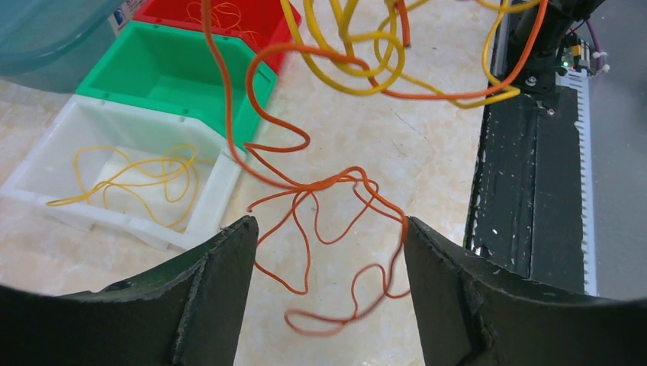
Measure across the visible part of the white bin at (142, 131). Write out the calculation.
Physical span ≈ 18.6 cm
Opposite edges: (34, 147), (228, 197)
Span in pixels = sqrt((228 - 34)^2 + (197 - 147)^2) = 200 px
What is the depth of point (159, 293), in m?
0.067
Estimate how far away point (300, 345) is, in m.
0.309
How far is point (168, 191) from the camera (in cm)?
37.5
